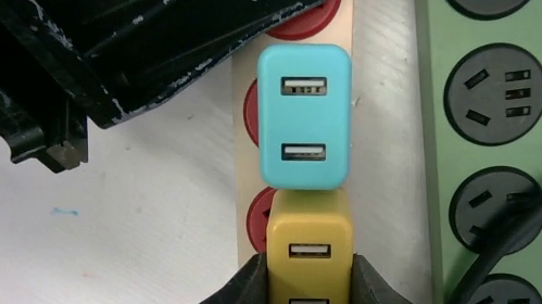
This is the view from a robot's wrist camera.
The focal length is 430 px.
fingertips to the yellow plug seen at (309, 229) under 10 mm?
No
